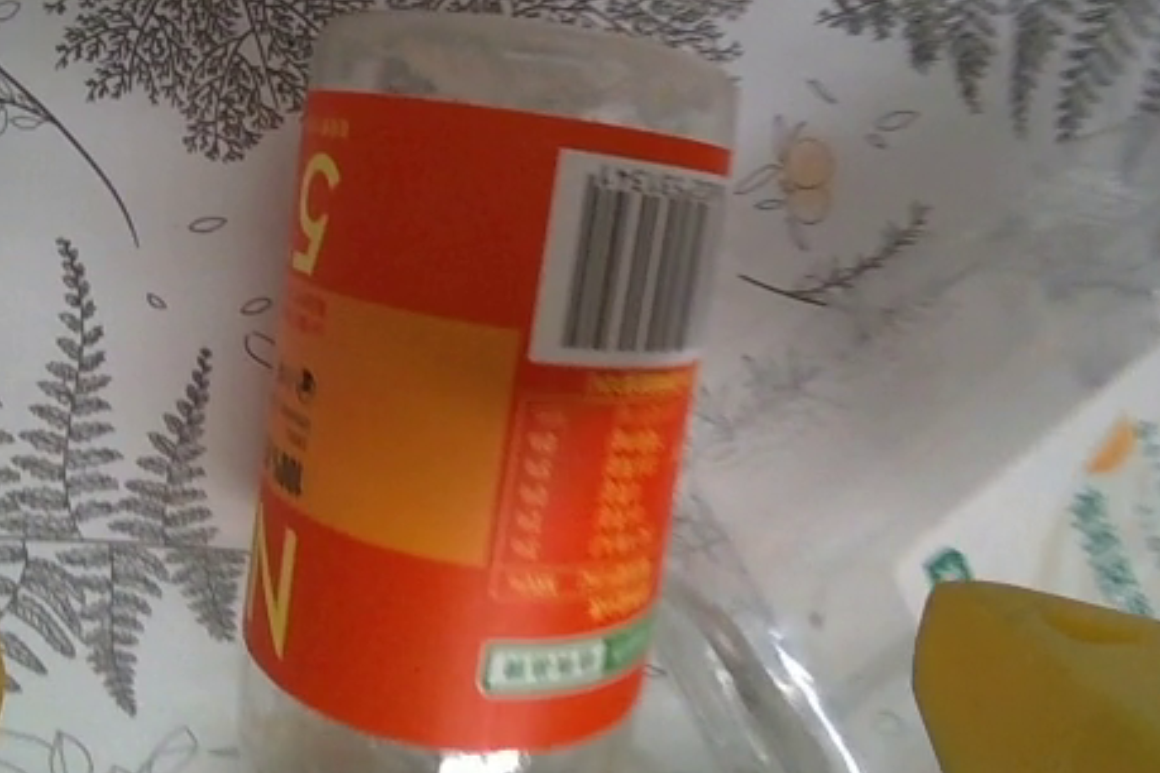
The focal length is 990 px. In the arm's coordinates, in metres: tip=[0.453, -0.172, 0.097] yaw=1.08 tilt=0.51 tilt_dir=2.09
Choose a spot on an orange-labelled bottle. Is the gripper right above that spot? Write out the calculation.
Orange-labelled bottle: pixel (481, 397)
Spot straight below the gripper: (406, 568)
Gap right in the picture ≈ 0.008 m
Gap up in the picture ≈ 0.019 m
Picture right, in the arm's axes = (cos(yaw), sin(yaw)) = (cos(1.08), sin(1.08)) = (0.471, 0.882)
Picture up, in the arm's axes = (-sin(yaw), cos(yaw)) = (-0.882, 0.471)
Move = gap right × picture right + gap up × picture up = 0.008 × (0.471, 0.882) + 0.019 × (-0.882, 0.471) = (-0.013, 0.016) m
New position = tip + move = (0.453, -0.172) + (-0.013, 0.016) = (0.440, -0.156) m
Length of the move = √((-0.013)² + 0.016²) = 0.021 m
Lined up (within 0.02 m)? 0.021 ≥ 0.02, so no
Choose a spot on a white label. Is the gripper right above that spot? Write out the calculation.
White label: pixel (1100, 536)
Spot straight below the gripper: (406, 568)
Gap right in the picture ≈ 0.108 m
Gap up in the picture ≈ -0.009 m (measured in the arm's xy plane; from this camera angle, the point appears above the landing spot)
Picture right, in the arm's axes = (cos(yaw), sin(yaw)) = (cos(1.08), sin(1.08)) = (0.471, 0.882)
Picture up, in the arm's axes = (-sin(yaw), cos(yaw)) = (-0.882, 0.471)
Move = gap right × picture right + gap up × picture up = 0.108 × (0.471, 0.882) + (-0.009) × (-0.882, 0.471) = (0.059, 0.091) m
New position = tip + move = (0.453, -0.172) + (0.059, 0.091) = (0.512, -0.081) m
Length of the move = √(0.059² + 0.091²) = 0.108 m
Lined up (within 0.02 m)? 0.108 ≥ 0.02, so no
